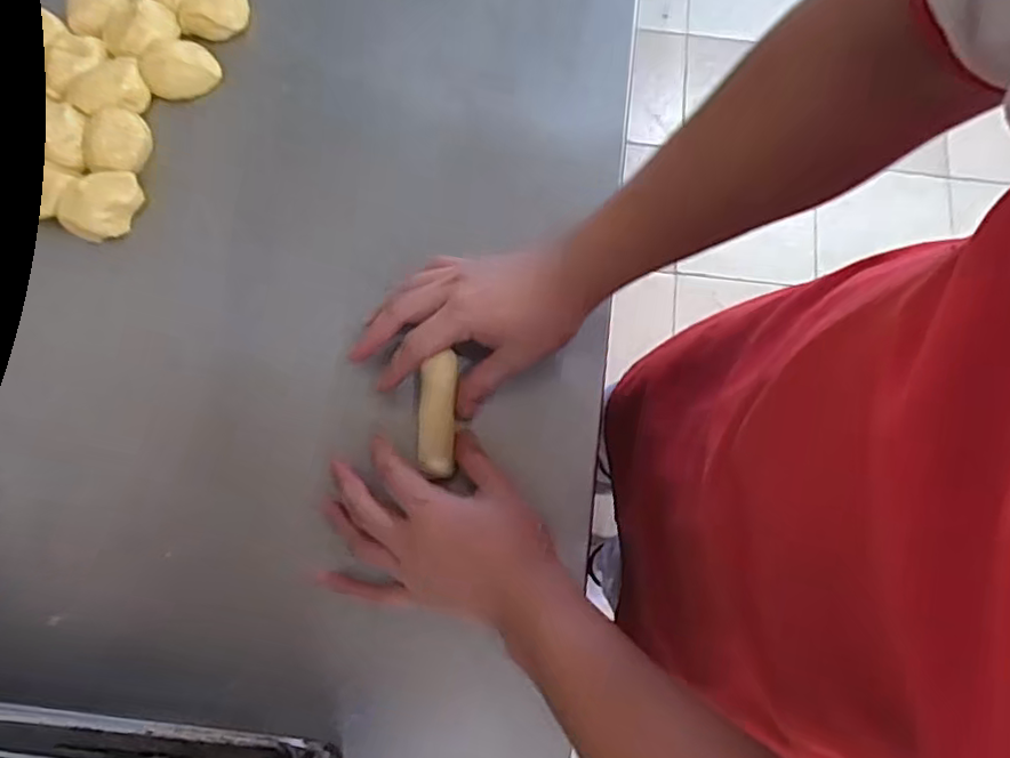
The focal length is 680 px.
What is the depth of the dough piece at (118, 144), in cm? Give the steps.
Endpoints: (82, 143), (153, 143)
True size ≈ 5.7 cm
Apparent size = 153 - 82 = 71 px
Distance from the camera = focal length · true size / apparent size = 680 · 5.7 / 71 = 54.6 cm
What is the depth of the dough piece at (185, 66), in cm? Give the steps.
Endpoints: (139, 69), (222, 70)
True size ≈ 6.8 cm
Apparent size = √((222 - 139)² + (70 - 69)²) = 83 px
Distance from the camera = focal length · true size / apparent size = 680 · 6.8 / 83 = 55.7 cm
